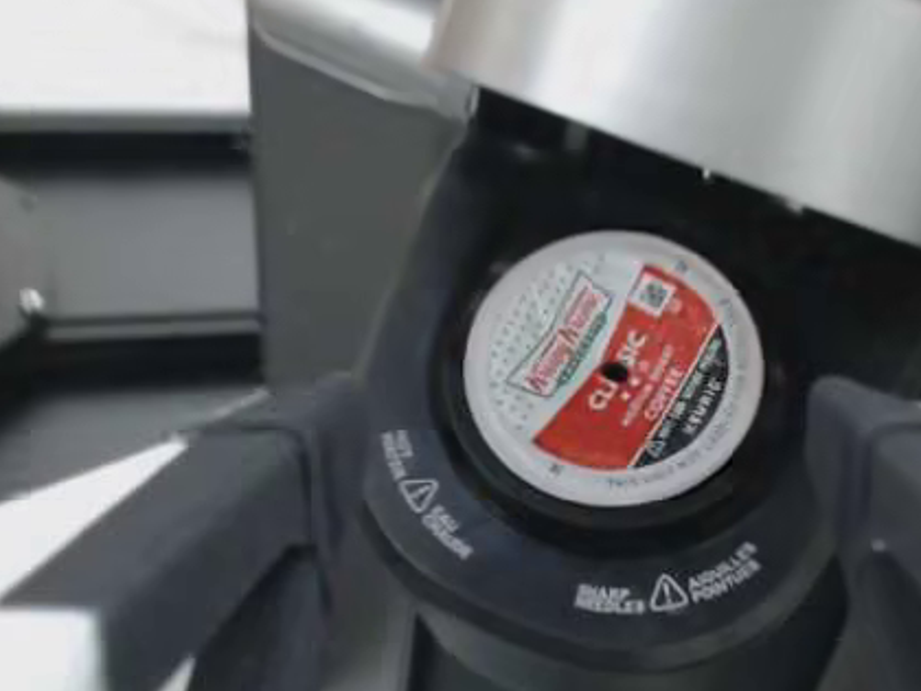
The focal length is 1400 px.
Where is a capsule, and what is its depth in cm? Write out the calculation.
Position in the image: (597, 358)
Edge pixels: (463, 368), (764, 368)
Apparent size = 764 - 463 = 301 px
Physical size ≈ 5.1 cm
Depth = focal length · physical size / apparent size = 1400 · 5.1 / 301 = 23.7 cm
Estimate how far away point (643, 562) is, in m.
0.232
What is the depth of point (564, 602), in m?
0.229
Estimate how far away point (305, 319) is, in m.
0.347
